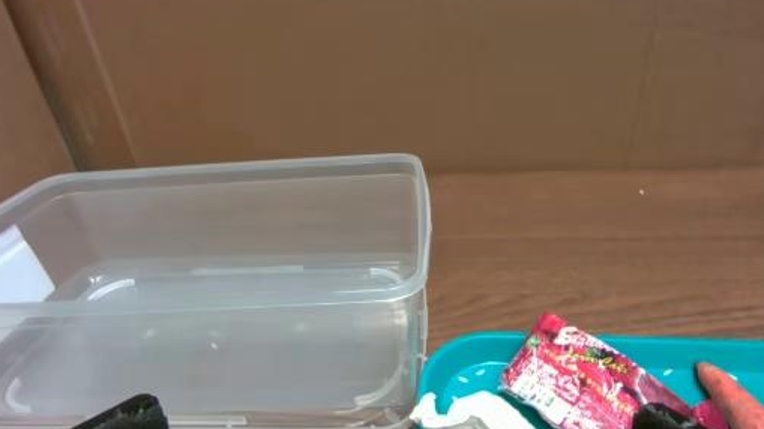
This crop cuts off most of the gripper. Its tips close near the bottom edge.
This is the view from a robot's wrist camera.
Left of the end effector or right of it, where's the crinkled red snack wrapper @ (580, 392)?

right

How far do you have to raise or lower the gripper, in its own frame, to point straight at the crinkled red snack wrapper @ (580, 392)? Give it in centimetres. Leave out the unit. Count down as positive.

12.7

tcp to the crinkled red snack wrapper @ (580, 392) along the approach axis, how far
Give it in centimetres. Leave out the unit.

14.8

